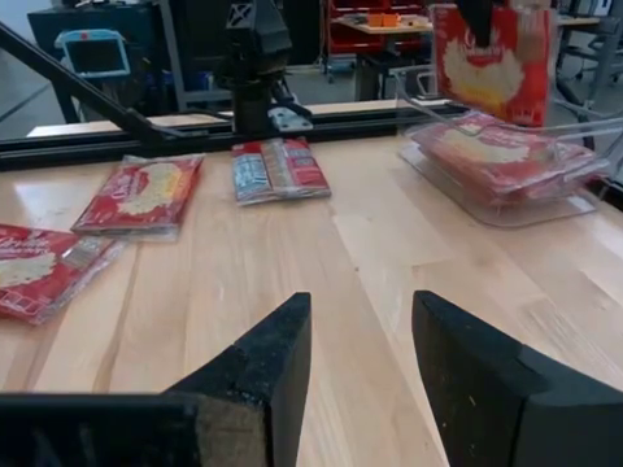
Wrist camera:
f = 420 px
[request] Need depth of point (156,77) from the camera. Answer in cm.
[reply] 246.6 centimetres
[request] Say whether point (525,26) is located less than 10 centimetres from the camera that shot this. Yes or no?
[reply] no
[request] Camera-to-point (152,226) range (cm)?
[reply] 40.7 centimetres
